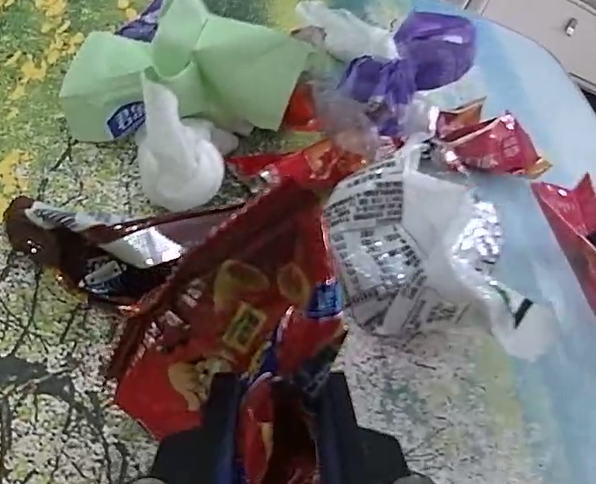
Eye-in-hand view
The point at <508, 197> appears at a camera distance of 297 millimetres.
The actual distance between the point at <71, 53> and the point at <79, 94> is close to 67 millimetres.
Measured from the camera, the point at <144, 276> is 164 millimetres away.
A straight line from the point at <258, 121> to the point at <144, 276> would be 88 millimetres long.
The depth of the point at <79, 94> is 206 millimetres.
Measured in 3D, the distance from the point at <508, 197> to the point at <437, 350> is 127 millimetres.
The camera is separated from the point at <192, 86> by 204 millimetres.
